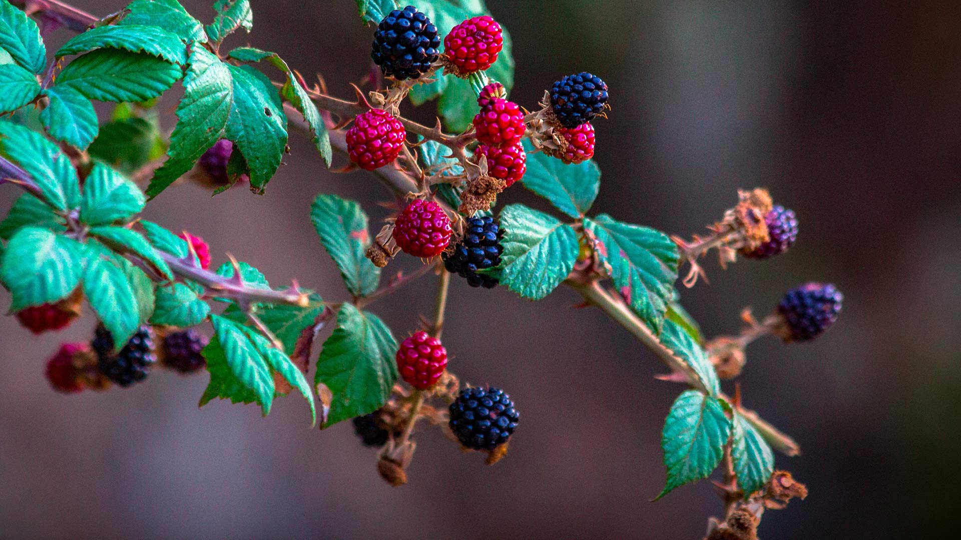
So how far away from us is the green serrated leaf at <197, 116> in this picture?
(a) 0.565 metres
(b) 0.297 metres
(b) 0.297 metres
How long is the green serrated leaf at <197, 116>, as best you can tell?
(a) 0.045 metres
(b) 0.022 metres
(a) 0.045 metres
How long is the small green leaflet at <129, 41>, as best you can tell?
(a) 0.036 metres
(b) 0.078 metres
(a) 0.036 metres
